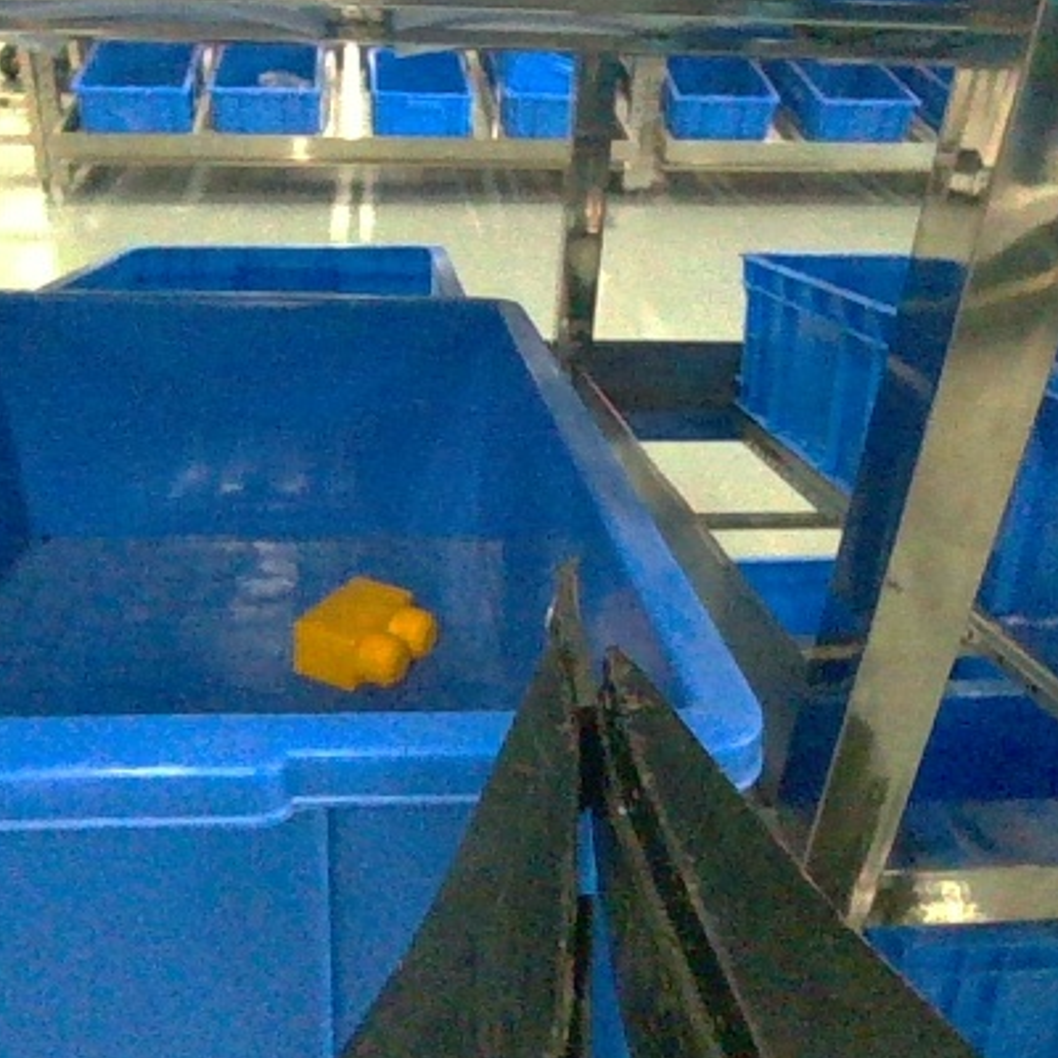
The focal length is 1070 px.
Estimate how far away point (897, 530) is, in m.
0.368
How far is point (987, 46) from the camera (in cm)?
30.6
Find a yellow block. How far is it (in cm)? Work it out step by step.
Location: (363, 630)
Edges: (317, 682), (405, 594)
Span in the image = √((405 − 317)² + (682 − 594)²) = 124 px
Physical span ≈ 6.6 cm
Depth = focal length × physical span ÷ span in the image = 1070 × 6.6 ÷ 124 = 57.0 cm
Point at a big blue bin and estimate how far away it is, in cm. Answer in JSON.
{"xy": [152, 760], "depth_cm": 23.5}
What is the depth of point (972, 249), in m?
0.319
